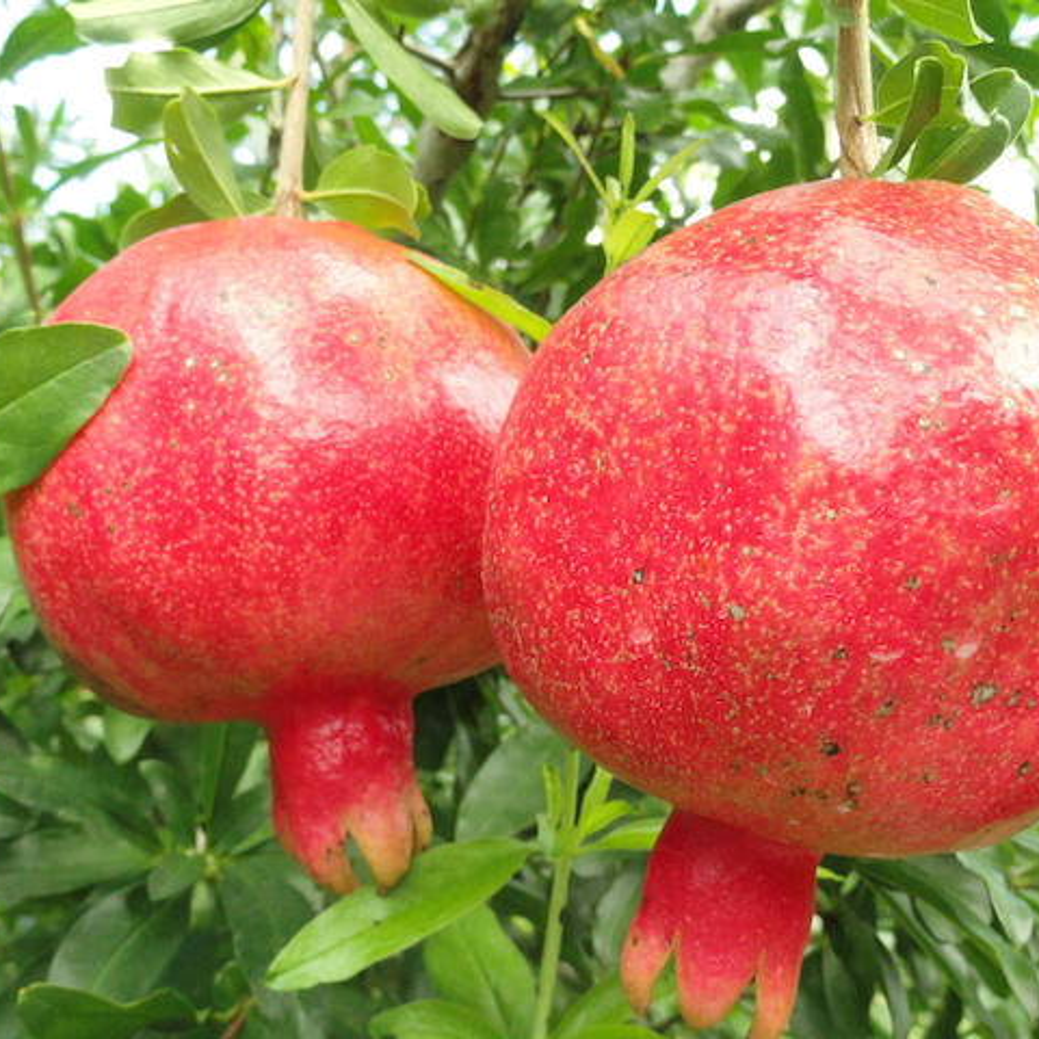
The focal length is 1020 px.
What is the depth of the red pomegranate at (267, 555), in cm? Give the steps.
Opposite edges: (330, 219), (330, 890)
Physical size ≈ 8.9 cm
Size in pixels = 890 - 219 = 671 px
Distance from the camera = focal length * physical size / size in pixels = 1020 * 8.9 / 671 = 13.5 cm
